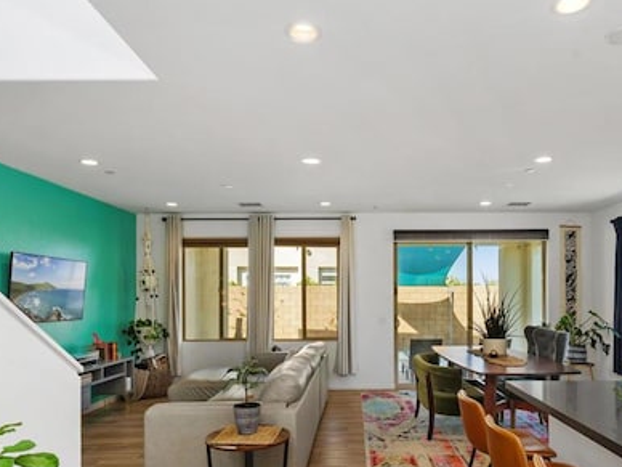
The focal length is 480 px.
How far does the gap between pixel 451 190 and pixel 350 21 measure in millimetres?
3608

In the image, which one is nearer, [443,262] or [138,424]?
[138,424]

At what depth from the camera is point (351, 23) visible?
85.4 inches

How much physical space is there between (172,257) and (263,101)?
4.62 m

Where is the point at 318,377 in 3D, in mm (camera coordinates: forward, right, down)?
(4822, 88, 1494)

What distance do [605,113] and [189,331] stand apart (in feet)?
19.9

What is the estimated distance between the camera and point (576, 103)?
2921mm

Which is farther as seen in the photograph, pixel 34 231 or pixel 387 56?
pixel 34 231

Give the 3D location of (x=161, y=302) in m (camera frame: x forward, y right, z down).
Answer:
(7.26, -2.17, 1.05)

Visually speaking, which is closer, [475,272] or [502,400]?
[502,400]

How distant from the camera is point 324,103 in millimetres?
3081

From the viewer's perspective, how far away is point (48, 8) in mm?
3244

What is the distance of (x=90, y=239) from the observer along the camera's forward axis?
20.4ft

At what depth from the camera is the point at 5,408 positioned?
141cm

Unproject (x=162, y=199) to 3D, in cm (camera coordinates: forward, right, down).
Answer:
(635, -184, -40)

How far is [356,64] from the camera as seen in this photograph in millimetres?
2550

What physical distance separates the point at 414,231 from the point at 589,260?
265 centimetres

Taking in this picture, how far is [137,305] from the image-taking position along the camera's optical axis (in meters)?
7.22

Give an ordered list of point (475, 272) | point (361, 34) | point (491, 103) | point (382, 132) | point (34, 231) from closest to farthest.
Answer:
point (361, 34)
point (491, 103)
point (382, 132)
point (34, 231)
point (475, 272)

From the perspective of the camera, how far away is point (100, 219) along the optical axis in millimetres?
6459

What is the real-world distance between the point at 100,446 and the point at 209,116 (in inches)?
126

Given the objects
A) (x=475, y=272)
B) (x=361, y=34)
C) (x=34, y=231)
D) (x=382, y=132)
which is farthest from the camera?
(x=475, y=272)

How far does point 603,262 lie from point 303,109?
541 centimetres
